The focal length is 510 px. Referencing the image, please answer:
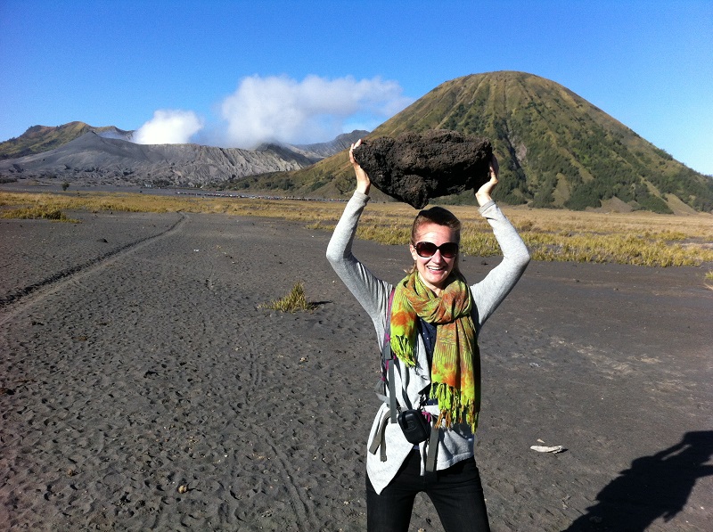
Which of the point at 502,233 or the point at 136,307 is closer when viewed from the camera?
the point at 502,233

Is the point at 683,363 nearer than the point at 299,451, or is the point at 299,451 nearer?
the point at 299,451

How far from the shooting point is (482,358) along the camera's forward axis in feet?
23.9

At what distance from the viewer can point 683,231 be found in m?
42.5

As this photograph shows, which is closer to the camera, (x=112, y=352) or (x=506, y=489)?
(x=506, y=489)

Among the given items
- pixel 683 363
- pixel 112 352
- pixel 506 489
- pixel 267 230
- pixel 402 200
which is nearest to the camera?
pixel 402 200

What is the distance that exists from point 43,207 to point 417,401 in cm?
3745

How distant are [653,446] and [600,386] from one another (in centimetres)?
166

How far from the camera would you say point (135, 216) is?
3406 centimetres

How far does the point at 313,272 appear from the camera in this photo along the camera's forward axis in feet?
46.4

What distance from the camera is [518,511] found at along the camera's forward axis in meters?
3.59

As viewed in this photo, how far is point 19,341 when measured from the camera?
256 inches

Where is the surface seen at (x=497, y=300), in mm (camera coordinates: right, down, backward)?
(621, 153, -2244)

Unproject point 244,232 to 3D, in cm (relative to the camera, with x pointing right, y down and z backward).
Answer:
(-585, -177, -2669)

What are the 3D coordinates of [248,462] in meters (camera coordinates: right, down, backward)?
(-0.86, 1.55, -4.03)

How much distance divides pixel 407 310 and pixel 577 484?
2.85 m

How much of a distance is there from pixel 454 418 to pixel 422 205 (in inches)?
49.9

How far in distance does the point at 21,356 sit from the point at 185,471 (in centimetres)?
344

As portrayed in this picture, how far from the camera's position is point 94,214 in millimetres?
32688

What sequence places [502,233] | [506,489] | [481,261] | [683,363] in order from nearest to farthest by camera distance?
[502,233] → [506,489] → [683,363] → [481,261]

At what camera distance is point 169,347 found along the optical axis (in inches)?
266

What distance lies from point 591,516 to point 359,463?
1.73 metres

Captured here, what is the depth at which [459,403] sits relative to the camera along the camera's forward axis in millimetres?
2061
